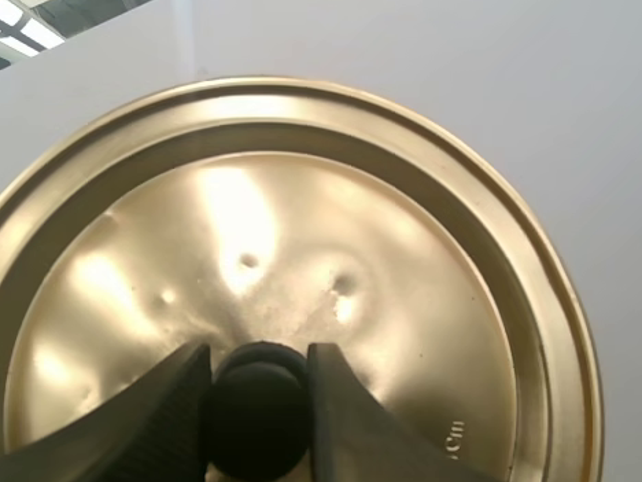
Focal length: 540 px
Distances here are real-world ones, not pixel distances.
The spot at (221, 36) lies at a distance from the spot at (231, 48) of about 11 millimetres.
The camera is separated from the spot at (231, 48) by 363 millimetres.
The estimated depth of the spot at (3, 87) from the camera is 347 millimetres.
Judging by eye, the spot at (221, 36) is 362 millimetres from the camera.
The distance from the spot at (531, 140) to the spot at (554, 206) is 52 millimetres.
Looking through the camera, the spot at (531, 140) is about 385 millimetres away.
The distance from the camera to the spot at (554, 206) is 394 millimetres.
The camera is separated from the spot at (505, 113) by 381 millimetres.
